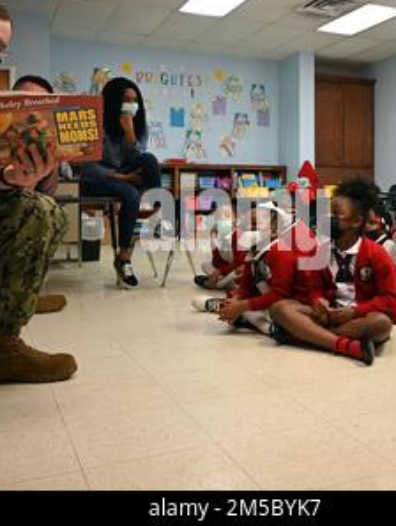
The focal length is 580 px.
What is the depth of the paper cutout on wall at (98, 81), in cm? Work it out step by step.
Edges: (103, 67), (94, 93)
Actual span: about 34.5 cm
Span in the image = sqrt((103 - 94)^2 + (93 - 67)^2) = 28 px
Distance = focal length * actual span / span in the image = 580 * 34.5 / 28 = 714.6 cm
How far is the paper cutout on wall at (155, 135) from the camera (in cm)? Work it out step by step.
Edges: (156, 120), (156, 150)
Actual span: about 38.8 cm
Span in the image = 150 - 120 = 30 px
Distance = focal length * actual span / span in the image = 580 * 38.8 / 30 = 750.1 cm
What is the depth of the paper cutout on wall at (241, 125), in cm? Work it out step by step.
Edges: (242, 112), (239, 139)
Actual span: about 37.3 cm
Span in the image = sqrt((242 - 239)^2 + (139 - 112)^2) = 27 px
Distance = focal length * actual span / span in the image = 580 * 37.3 / 27 = 801.3 cm
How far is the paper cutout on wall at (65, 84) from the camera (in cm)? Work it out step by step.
Edges: (53, 82), (76, 82)
Actual span: about 28.5 cm
Span in the image = 76 - 53 = 23 px
Distance = focal length * actual span / span in the image = 580 * 28.5 / 23 = 718.7 cm
